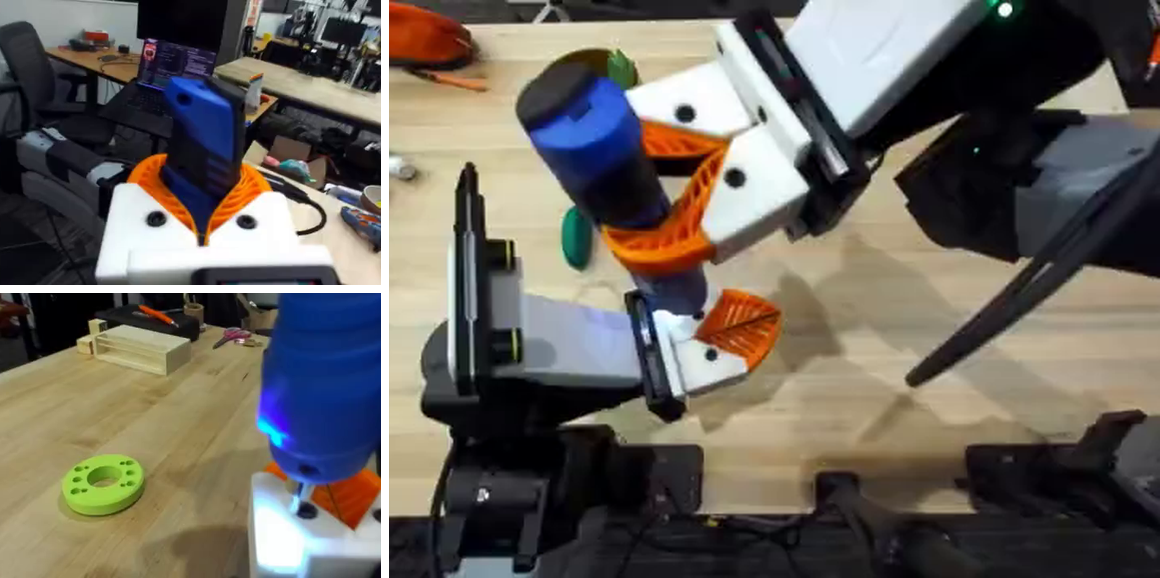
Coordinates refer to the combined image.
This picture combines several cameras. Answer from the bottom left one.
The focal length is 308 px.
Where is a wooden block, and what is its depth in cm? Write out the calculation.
Pixel: (142, 349)
Edge pixels: (91, 339), (189, 360)
Span in pixels = sqrt((189 - 91)**2 + (360 - 339)**2) = 100 px
Physical span ~ 21.8 cm
Depth = focal length * physical span / span in pixels = 308 * 21.8 / 100 = 67.1 cm
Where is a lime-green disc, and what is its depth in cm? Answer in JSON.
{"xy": [102, 483], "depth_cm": 37.2}
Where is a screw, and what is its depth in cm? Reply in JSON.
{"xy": [305, 512], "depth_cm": 11.7}
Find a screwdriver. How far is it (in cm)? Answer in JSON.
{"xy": [340, 374], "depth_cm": 7.5}
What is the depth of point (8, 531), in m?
0.310
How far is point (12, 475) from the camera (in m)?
0.373
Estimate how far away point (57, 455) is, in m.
0.412
